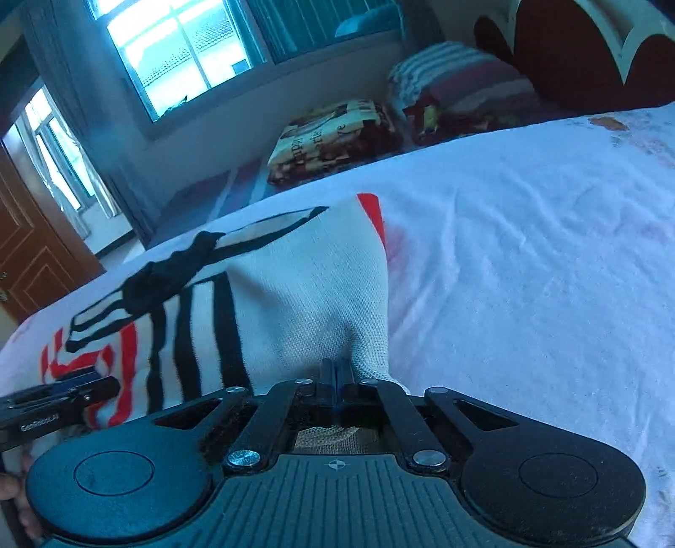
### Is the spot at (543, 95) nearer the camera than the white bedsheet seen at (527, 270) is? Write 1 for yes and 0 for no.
0

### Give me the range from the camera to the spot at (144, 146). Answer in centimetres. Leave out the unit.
142.0

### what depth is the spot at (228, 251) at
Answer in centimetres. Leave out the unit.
29.9

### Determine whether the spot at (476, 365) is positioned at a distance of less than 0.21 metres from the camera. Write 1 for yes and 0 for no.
1

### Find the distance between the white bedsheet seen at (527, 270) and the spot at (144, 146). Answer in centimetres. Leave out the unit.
194.0

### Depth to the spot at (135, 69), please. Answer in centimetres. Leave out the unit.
121.6

